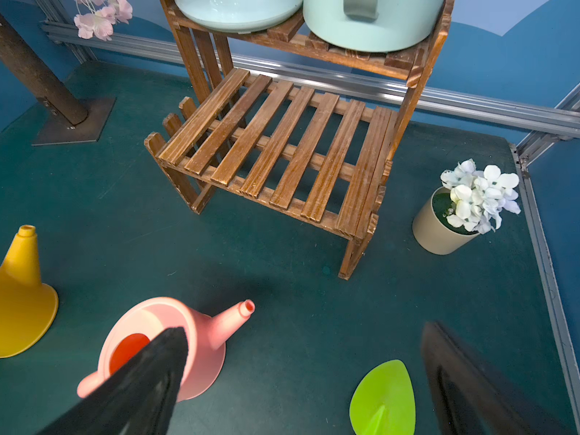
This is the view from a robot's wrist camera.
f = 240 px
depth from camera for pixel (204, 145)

~34.2 cm

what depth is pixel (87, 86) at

~64.5 cm

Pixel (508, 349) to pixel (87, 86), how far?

~103.9 cm

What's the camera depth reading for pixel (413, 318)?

~37.8 cm

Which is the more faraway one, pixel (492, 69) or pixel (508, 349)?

Pixel (492, 69)

